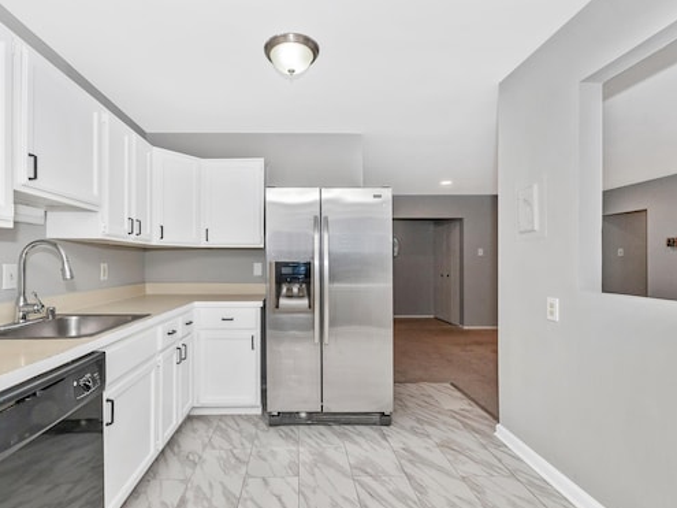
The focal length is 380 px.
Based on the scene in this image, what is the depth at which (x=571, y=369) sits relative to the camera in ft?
6.68

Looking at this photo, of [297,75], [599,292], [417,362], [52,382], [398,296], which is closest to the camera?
[52,382]

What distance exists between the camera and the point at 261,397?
10.2 feet

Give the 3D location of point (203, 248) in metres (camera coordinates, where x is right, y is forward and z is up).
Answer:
(-1.26, 3.42, 0.05)

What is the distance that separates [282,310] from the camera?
2.82 metres

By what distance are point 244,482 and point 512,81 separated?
289 cm

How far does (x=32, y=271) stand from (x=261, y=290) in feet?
6.04

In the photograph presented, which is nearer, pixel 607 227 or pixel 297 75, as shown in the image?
pixel 607 227

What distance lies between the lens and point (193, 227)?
3109mm

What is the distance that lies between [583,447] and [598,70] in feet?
5.82

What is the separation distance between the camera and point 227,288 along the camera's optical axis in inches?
137

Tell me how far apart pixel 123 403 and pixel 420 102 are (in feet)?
9.20

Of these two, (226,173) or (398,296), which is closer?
(226,173)

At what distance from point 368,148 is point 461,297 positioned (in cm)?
401

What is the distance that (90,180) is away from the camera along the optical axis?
6.56 feet

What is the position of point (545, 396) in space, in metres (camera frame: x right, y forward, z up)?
(1.12, 2.22, -0.78)

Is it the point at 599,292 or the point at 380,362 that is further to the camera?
the point at 380,362

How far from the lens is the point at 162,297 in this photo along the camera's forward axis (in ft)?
10.3

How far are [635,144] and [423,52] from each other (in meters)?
1.30

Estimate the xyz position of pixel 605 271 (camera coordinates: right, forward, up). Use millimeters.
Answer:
(1300, 2015, -87)

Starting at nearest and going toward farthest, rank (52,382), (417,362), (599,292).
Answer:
1. (52,382)
2. (599,292)
3. (417,362)

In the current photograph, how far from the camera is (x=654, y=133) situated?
2.38m

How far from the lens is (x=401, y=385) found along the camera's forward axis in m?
3.78
